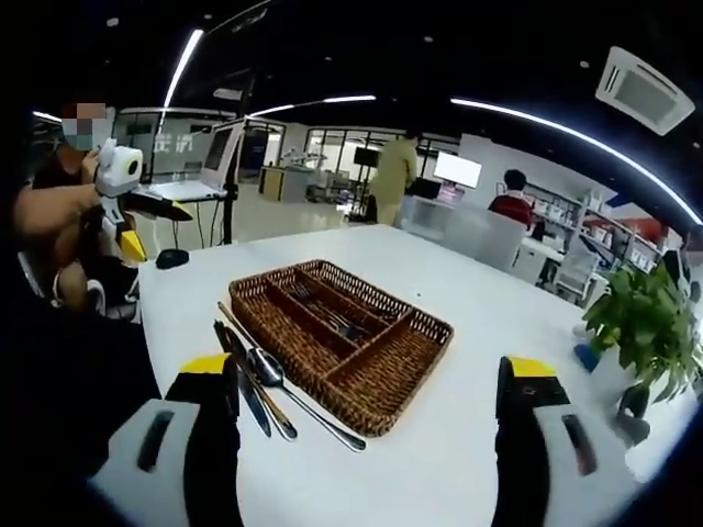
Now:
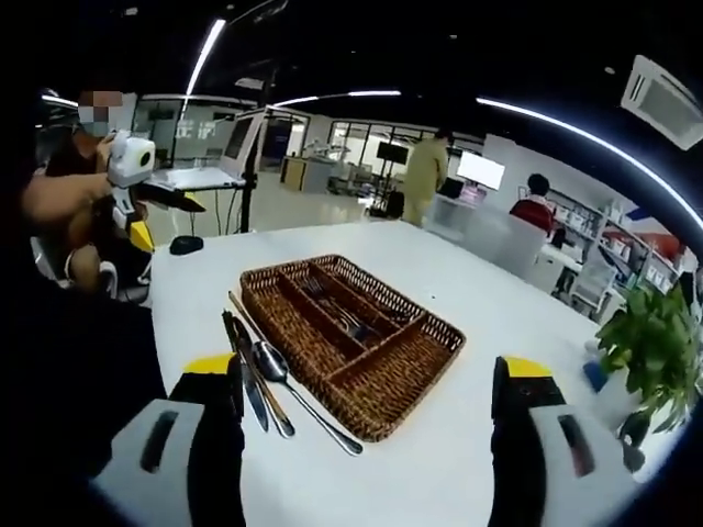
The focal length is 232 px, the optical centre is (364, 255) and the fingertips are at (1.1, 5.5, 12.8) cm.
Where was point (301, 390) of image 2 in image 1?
[298, 392]
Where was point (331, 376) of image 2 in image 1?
[326, 375]
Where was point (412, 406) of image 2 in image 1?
[409, 398]
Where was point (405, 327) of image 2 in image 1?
[394, 324]
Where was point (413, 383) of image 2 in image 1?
[407, 378]
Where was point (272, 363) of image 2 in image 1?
[268, 368]
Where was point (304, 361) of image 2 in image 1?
[299, 364]
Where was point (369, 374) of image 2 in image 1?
[363, 372]
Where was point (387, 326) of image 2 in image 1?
[376, 324]
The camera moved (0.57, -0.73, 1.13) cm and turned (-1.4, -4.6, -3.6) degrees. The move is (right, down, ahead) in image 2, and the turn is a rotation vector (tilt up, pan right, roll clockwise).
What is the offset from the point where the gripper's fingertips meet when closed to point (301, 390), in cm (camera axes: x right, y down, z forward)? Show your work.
Match in image 1: (298, 392)
Lens distortion: noticeable, but triangulation still works here
With the camera's turn undone = (298, 392) rotated by (1.4, 4.6, 3.6) degrees = (311, 378)
Parallax in y = 378 - 390 = -12 px
Pixels from centre = 378 - 255 = 123 px
Depth = (focal length * move down - pixels from centre * move ahead) / parallax = (232 * (-0.73) - 123 * 1.13) / (-12) = (-169.36 - 138.99) / (-12) = -308.35 / (-12) = 25.7 cm
Right of the camera ~ -8.3 cm
Down from the camera ~ 17.5 cm
Offset = (right, down, depth) - fingertips = (-8.3, 17.5, 25.7) - (1.1, 5.5, 12.8) = (-9.4, 12.0, 12.9) cm
Between the fingers? no
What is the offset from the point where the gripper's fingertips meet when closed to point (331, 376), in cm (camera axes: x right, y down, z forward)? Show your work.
Match in image 1: (326, 375)
Lens distortion: too large to triangulate
Estimated depth ~ 24.5 cm
Right of the camera ~ -4.0 cm
Down from the camera ~ 14.2 cm
Offset = (right, down, depth) - fingertips = (-4.0, 14.2, 24.5) - (1.1, 5.5, 12.8) = (-5.1, 8.7, 11.7) cm
Between the fingers? no
